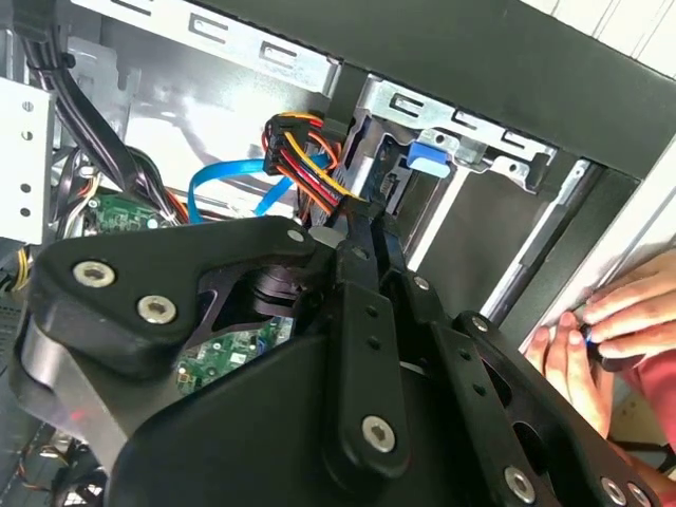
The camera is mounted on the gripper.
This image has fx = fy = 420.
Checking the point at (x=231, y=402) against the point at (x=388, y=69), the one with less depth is the point at (x=231, y=402).
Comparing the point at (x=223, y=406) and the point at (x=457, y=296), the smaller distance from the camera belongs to the point at (x=223, y=406).
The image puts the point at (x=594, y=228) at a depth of 17.7 centimetres.
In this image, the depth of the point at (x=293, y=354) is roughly 8.3 centimetres.
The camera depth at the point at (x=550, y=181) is 17.0 centimetres.
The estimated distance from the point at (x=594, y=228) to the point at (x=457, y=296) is 10.0 centimetres.
